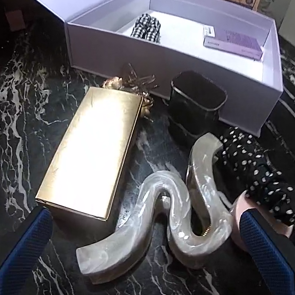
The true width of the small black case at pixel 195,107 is 42 mm.
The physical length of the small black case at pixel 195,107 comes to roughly 61 mm.
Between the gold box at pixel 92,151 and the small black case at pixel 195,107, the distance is 84 mm.
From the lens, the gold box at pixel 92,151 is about 141 mm away.
